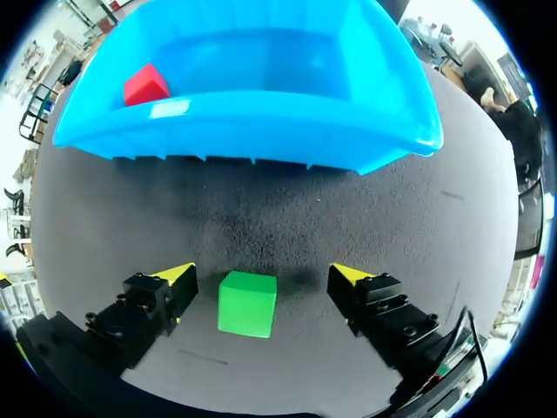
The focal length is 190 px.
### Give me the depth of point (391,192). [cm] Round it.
About 11 cm.

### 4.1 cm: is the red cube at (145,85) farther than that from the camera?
yes

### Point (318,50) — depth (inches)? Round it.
Roughly 5 in from the viewpoint.

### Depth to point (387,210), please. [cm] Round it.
Approximately 11 cm.

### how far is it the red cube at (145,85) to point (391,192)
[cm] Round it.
~20 cm

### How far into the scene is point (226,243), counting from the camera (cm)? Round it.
The depth is 12 cm.

